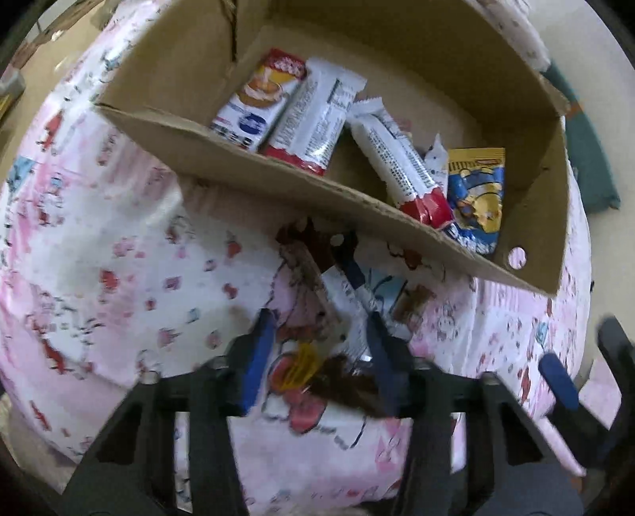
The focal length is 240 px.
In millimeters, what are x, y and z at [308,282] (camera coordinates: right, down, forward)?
(-6, 18, 155)

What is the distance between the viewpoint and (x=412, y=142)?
0.178 metres

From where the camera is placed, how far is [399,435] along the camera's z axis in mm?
156

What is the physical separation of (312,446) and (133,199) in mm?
201

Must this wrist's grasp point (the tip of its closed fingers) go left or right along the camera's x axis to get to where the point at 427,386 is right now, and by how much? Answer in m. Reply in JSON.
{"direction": "right", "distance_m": 0.035}

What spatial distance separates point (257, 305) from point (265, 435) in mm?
88

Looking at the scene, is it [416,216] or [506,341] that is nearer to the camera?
[416,216]

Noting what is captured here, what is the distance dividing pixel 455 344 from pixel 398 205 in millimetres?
142

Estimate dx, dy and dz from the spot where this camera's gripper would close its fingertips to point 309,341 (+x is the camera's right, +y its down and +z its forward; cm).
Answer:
(-0.6, 2.1, 2.0)

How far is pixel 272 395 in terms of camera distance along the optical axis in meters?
0.134

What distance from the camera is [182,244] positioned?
128 mm

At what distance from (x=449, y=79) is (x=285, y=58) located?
156mm

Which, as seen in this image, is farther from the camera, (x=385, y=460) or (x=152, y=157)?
(x=385, y=460)

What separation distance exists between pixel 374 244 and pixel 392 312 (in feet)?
0.171

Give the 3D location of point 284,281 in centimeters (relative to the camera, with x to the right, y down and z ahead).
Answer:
(-2.1, 1.6, 14.9)

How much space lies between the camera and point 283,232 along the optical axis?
0.485 feet

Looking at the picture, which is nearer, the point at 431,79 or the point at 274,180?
the point at 274,180

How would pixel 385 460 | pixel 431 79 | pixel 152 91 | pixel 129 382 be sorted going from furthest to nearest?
pixel 431 79 → pixel 385 460 → pixel 129 382 → pixel 152 91

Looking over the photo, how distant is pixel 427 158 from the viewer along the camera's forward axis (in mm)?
159

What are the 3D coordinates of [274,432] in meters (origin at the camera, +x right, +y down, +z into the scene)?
(-0.029, 0.115, 0.126)

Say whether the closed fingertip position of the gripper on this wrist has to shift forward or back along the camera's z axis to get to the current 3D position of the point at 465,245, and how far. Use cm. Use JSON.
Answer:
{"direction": "forward", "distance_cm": 3.5}

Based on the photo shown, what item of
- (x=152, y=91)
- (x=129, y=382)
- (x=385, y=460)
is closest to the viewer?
(x=152, y=91)

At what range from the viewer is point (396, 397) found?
0.220 ft

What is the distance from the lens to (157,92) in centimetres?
6.5

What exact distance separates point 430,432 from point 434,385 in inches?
0.76

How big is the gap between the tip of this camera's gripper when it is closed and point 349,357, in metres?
0.034

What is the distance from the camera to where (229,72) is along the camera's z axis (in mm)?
130
